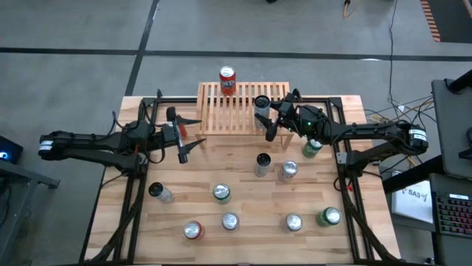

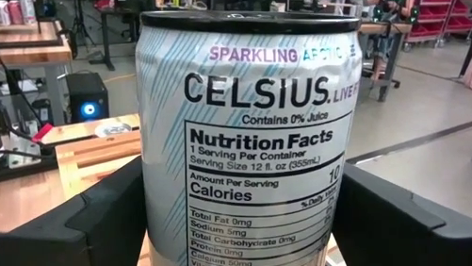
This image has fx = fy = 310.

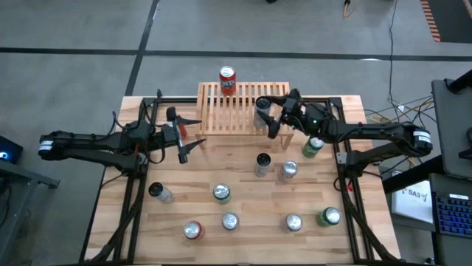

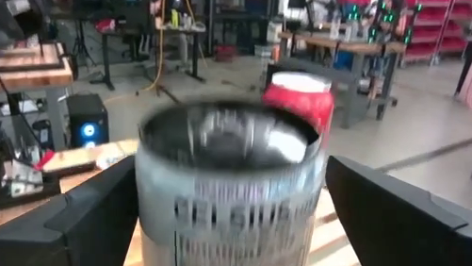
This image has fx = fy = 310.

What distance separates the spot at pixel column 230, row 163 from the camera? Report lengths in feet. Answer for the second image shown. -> 0.2
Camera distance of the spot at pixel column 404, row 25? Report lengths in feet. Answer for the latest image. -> 11.2
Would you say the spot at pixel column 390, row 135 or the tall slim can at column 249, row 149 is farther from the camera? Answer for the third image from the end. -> spot at pixel column 390, row 135
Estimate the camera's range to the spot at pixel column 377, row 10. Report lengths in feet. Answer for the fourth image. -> 11.0
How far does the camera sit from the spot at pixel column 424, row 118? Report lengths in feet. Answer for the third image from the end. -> 10.3
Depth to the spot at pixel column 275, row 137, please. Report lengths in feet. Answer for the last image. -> 0.3
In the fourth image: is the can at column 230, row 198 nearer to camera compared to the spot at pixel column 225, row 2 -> Yep.
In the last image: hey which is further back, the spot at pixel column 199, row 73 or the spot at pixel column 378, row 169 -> spot at pixel column 199, row 73
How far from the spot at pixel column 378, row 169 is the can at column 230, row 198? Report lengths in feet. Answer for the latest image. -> 8.9
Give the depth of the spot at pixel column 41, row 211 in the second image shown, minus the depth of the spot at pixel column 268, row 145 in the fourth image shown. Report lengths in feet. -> 1.2
